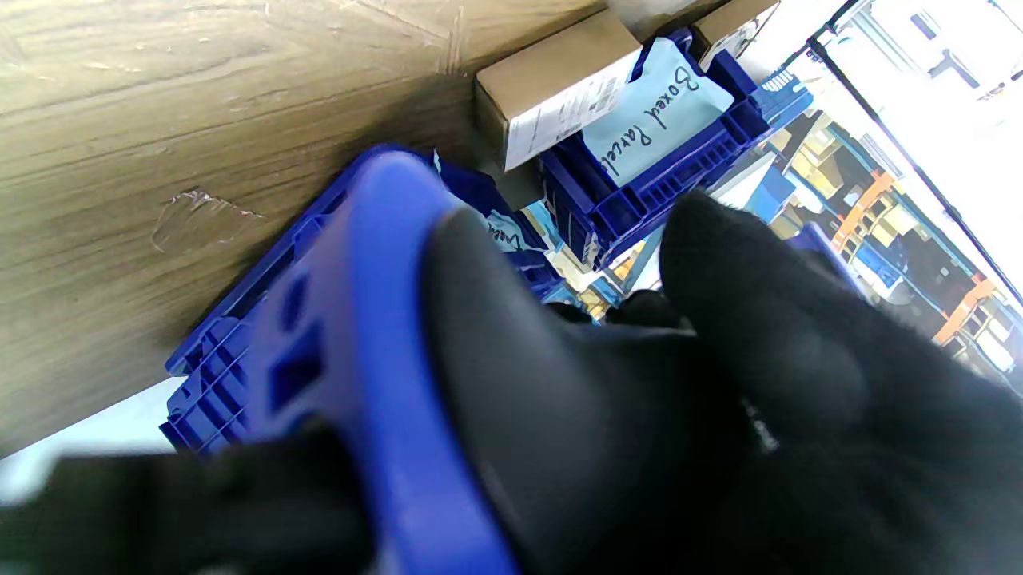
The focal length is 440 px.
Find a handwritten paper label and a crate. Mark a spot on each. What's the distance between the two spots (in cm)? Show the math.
Handwritten paper label: pixel (673, 102), depth ≈ 43.0 cm
Crate: pixel (605, 214), depth ≈ 42.0 cm
Offset in the image plane ≈ 13.2 cm
Depth offset = 43.0 - 42.0 = 1.0 cm
Total distance = sqrt(offset in the image plane^2 + depth offset^2) = sqrt(13.2^2 + 1.0^2) = 13.2 cm
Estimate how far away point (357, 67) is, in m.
0.241
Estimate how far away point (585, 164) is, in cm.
42.4
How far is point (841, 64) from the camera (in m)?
1.225
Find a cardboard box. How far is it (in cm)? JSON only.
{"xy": [552, 86], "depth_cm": 31.3}
